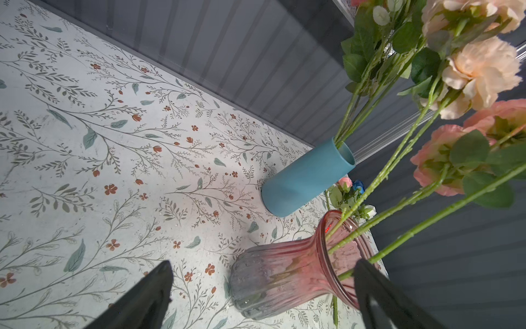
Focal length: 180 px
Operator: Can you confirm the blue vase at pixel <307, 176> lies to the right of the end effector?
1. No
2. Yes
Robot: 2
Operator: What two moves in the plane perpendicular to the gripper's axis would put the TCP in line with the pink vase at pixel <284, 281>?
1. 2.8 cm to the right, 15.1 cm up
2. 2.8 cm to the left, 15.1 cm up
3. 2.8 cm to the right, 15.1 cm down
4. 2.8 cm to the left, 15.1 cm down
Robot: 3
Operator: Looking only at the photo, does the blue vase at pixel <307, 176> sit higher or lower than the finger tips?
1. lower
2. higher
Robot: 2
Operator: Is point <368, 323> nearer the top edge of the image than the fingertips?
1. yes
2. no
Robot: 2
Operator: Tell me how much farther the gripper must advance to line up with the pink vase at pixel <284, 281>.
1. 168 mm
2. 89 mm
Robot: 2
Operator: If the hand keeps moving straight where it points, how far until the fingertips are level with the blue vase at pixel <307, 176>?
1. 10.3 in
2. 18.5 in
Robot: 1
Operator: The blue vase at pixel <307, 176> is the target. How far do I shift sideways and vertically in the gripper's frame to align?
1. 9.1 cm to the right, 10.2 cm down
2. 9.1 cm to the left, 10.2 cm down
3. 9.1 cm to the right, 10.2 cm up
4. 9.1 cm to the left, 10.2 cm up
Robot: 1
